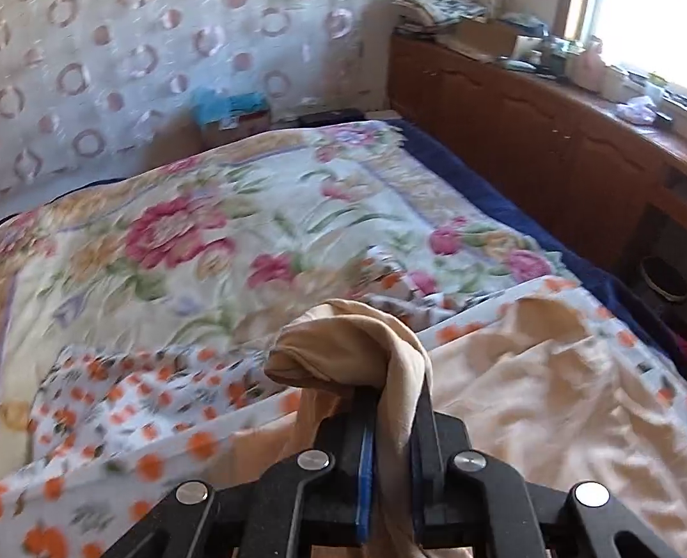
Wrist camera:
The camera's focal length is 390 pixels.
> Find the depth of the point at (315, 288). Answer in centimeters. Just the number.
70.1
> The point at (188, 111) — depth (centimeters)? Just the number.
153.3
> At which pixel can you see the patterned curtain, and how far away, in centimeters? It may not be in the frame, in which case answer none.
(146, 18), 118.0 cm
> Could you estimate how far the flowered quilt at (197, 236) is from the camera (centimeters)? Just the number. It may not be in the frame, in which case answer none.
81.4
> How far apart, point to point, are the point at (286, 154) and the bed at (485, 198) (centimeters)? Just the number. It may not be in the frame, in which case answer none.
56.3
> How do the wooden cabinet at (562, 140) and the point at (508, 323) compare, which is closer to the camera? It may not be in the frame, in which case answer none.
point at (508, 323)
